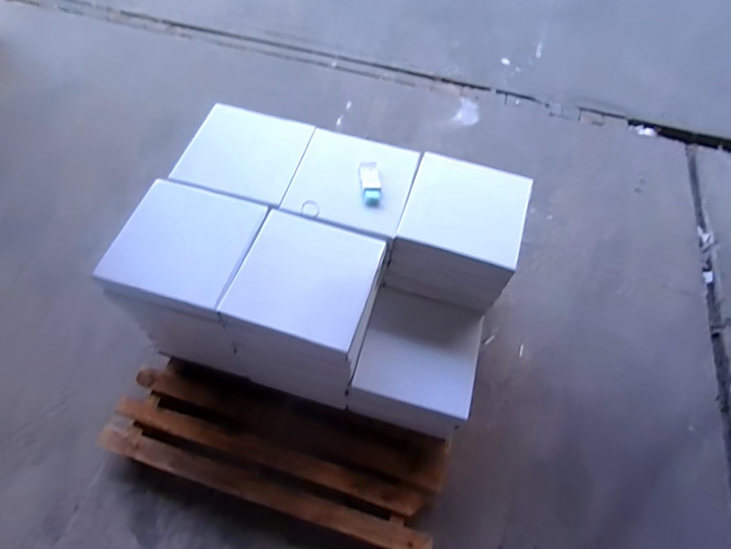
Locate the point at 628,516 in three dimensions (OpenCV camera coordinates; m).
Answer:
(0.817, 0.752, 1.417)

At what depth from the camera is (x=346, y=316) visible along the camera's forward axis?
1.073 m

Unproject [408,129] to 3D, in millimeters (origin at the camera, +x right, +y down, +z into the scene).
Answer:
(214, -723, 2267)

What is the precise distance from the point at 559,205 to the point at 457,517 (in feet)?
4.542

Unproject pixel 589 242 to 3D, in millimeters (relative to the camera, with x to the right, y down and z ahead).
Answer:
(976, -141, 1982)

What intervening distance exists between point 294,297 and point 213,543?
0.812m

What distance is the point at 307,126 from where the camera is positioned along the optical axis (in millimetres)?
1367

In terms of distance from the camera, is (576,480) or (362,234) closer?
(362,234)

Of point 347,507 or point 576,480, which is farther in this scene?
point 576,480

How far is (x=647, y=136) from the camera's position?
245.9cm

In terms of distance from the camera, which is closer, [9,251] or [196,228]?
[196,228]

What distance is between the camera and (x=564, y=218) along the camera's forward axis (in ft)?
6.657

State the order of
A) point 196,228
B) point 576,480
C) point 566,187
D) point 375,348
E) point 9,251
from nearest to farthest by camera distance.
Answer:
1. point 196,228
2. point 375,348
3. point 576,480
4. point 9,251
5. point 566,187

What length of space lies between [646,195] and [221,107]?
1.930 m

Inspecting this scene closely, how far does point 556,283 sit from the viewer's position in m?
1.832

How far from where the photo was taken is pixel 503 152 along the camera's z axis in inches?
89.30

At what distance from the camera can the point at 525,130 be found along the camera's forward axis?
2335 mm

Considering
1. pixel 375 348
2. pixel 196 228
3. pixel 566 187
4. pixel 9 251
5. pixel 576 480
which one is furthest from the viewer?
pixel 566 187

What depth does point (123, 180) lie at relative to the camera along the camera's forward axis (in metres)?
1.987

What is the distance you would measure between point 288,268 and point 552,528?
1150 millimetres

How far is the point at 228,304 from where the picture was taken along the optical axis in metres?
1.072

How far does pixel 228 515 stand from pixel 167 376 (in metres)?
0.472

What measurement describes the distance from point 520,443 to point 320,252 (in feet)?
3.072
